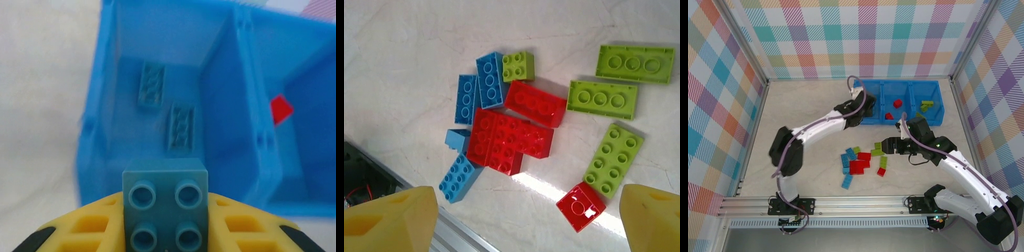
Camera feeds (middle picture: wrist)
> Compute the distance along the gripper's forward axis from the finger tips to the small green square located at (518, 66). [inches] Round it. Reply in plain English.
The small green square located at (518, 66) lies ahead of the gripper tips, along the gripper axis, by 8 inches.
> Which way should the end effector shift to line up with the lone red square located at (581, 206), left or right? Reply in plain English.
The lone red square located at (581, 206) is positioned to the gripper's right.
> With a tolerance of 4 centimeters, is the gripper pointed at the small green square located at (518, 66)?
yes
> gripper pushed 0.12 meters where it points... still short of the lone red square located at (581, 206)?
no
